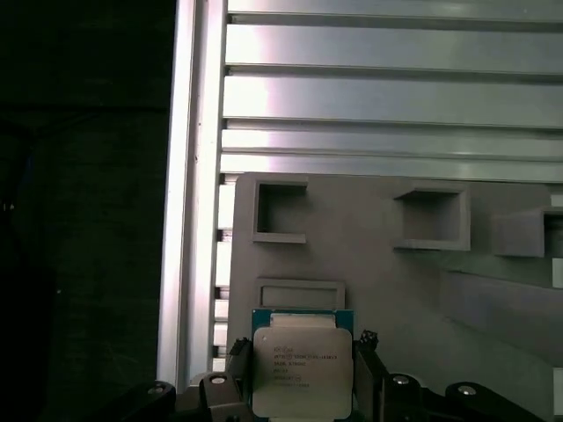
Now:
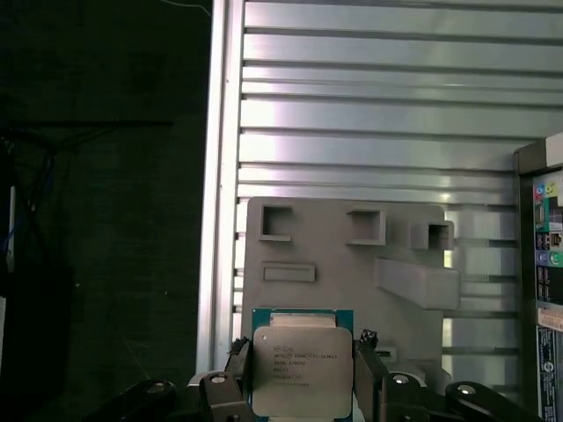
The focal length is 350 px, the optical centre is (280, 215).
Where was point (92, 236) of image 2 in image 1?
[76, 237]
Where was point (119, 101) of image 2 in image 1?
[105, 85]
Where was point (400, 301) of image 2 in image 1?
[482, 341]
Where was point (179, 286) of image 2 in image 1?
hidden
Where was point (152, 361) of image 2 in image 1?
[142, 378]
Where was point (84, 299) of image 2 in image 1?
[66, 307]
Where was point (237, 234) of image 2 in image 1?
[219, 231]
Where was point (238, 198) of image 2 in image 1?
[222, 175]
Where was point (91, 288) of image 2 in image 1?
[75, 295]
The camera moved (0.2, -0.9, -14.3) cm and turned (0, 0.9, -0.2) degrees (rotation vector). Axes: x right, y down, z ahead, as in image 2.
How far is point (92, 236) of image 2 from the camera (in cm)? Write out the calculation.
Same point in image 1: (76, 237)
Lens distortion: small
With the camera's turn undone = (76, 237) rotated by (0, -0.9, 0.2) degrees = (68, 236)
Parallax in x = 68 - 92 = -24 px
Pixels from centre = 68 - 280 = -212 px
Depth = (focal length * move right - pixels from centre * move ahead) / parallax = (350 * 0.2 - (-212) * (-14.3)) / (-24) = (70 - 3031.6) / (-24) = -2961.6 / (-24) = 123.4 cm
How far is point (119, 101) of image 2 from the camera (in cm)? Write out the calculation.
Same point in image 1: (105, 85)
Lens distortion: small
With the camera's turn undone = (105, 85) rotated by (0, -0.9, 0.2) degrees = (99, 83)
Parallax in x = 99 - 119 = -20 px
Pixels from centre = 99 - 280 = -181 px
Depth = (focal length * move right - pixels from centre * move ahead) / parallax = (350 * 0.2 - (-181) * (-14.3)) / (-20) = (70 - 2588.3) / (-20) = -2518.3 / (-20) = 125.9 cm
